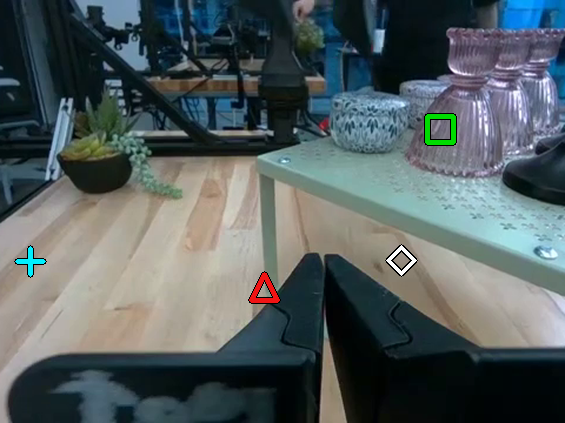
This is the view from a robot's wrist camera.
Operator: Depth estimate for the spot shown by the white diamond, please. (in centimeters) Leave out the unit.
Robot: 41
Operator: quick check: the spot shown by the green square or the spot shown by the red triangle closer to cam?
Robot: spot shown by the green square
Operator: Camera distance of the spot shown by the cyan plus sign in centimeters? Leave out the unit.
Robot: 41
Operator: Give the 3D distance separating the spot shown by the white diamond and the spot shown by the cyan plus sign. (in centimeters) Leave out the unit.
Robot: 39
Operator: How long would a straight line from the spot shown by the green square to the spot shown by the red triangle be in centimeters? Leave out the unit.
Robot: 21
